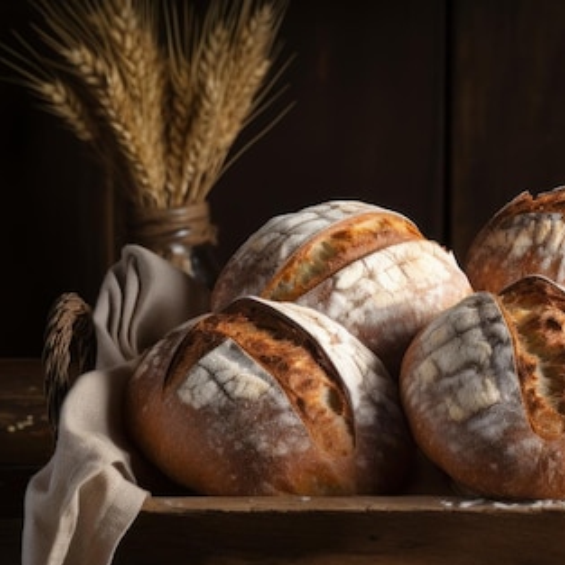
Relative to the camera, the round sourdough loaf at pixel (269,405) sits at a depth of 156 cm.
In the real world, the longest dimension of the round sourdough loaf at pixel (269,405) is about 20 cm.
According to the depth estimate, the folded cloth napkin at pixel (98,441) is 156 cm from the camera.
